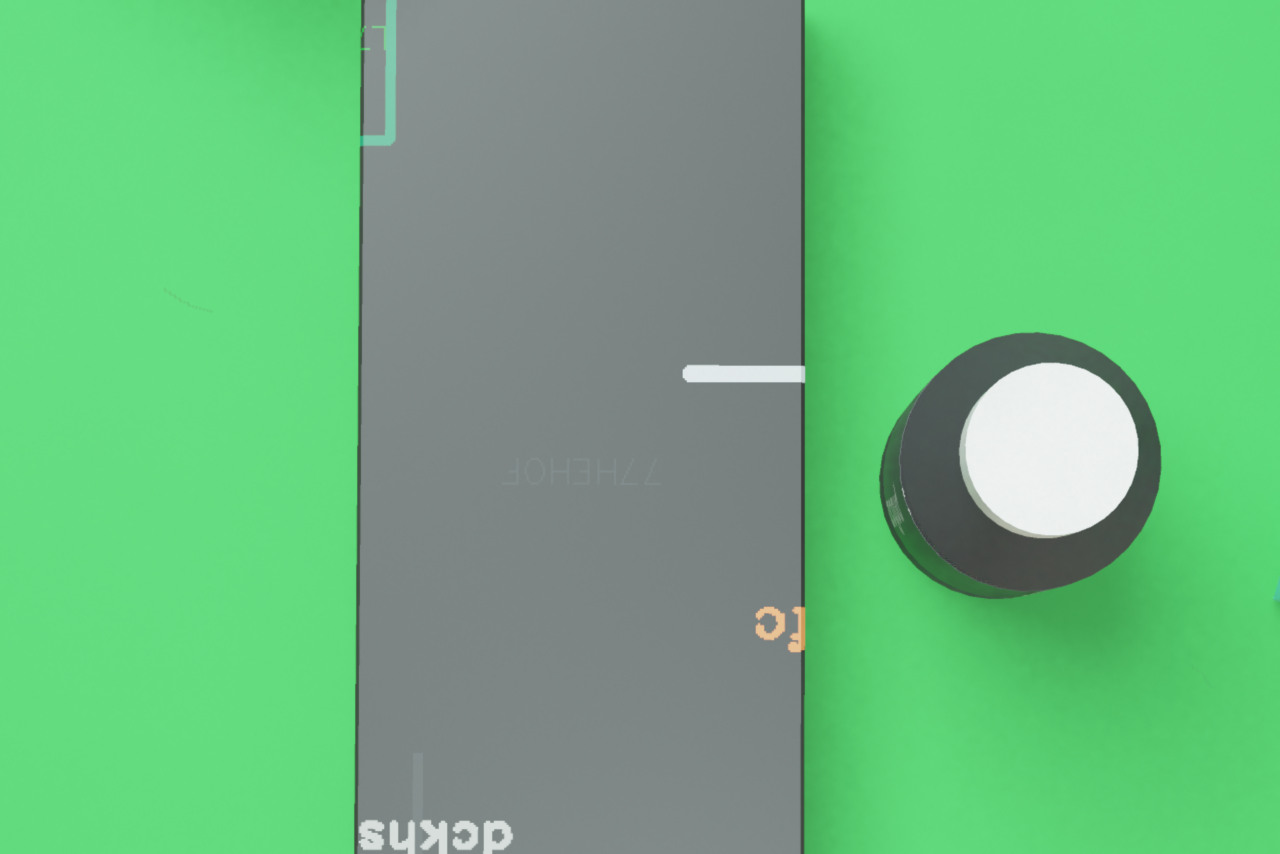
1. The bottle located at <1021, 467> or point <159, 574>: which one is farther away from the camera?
point <159, 574>
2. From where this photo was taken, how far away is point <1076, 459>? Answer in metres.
0.655
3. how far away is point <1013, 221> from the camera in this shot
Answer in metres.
0.765
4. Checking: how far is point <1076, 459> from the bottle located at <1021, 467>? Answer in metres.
0.010
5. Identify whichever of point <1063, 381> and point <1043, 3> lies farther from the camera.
point <1043, 3>
